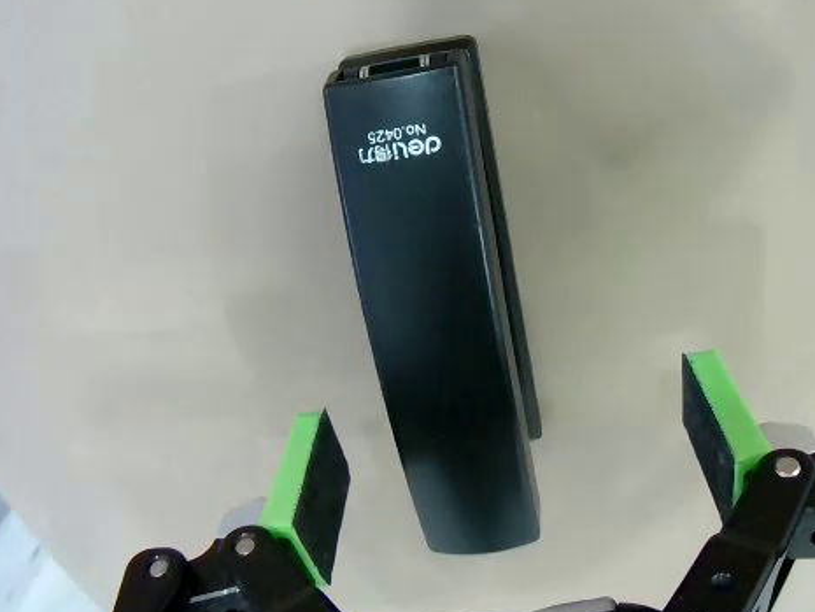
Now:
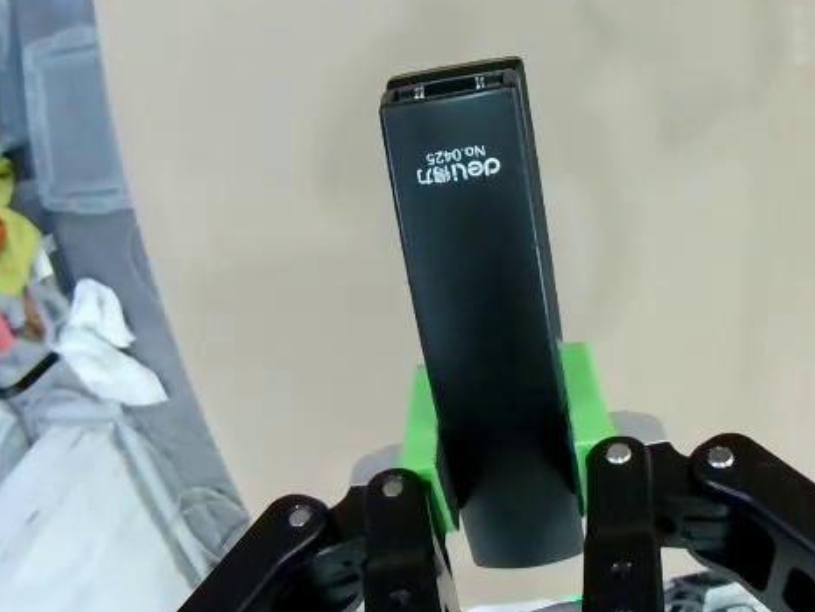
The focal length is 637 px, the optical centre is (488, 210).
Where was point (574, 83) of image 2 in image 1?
hidden
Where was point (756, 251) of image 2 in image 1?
[794, 361]
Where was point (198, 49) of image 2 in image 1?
out of view
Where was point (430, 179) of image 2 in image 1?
moved
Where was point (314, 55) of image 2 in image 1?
[3, 112]
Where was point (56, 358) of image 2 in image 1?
hidden
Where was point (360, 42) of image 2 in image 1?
[52, 82]
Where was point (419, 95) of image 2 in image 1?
on the gripper
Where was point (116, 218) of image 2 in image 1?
hidden
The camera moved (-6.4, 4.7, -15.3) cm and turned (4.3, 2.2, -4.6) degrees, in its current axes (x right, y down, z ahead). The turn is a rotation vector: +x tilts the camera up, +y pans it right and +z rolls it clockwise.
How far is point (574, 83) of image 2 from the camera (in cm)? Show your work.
In image 1: hidden, so can't triangulate
Depth ~ 30.8 cm
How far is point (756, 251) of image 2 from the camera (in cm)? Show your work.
In image 1: (794, 361)
Lens distortion: too large to triangulate
Depth ~ 33.7 cm
